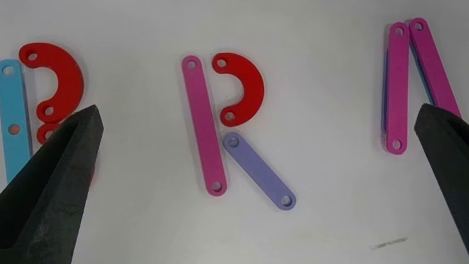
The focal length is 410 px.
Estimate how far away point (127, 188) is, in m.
0.352
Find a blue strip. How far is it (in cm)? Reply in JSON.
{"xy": [7, 68], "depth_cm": 34.5}
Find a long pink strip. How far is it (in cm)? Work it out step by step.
Pixel: (399, 30)
Edge pixels: (395, 154), (398, 22)
Size in pixels = √((398 - 395)² + (154 - 22)²) = 132 px
True size ≈ 13.1 cm
Depth = focal length · true size / size in pixels = 410 · 13.1 / 132 = 40.7 cm
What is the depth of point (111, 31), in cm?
37.0
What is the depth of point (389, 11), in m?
0.412
